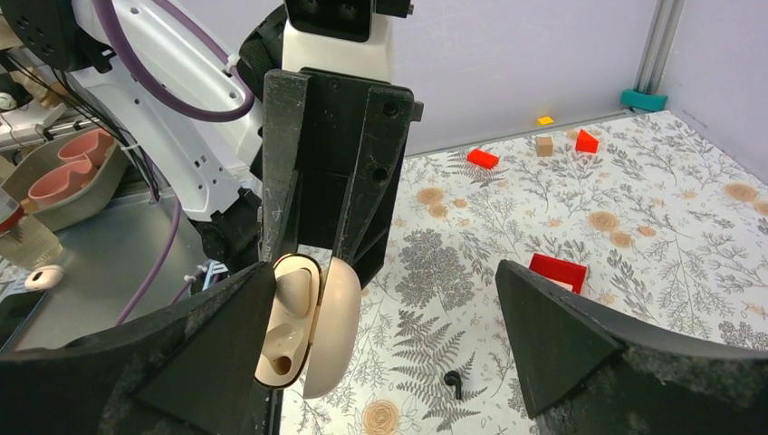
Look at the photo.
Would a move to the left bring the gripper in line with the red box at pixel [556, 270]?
no
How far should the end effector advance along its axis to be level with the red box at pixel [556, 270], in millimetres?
187 mm
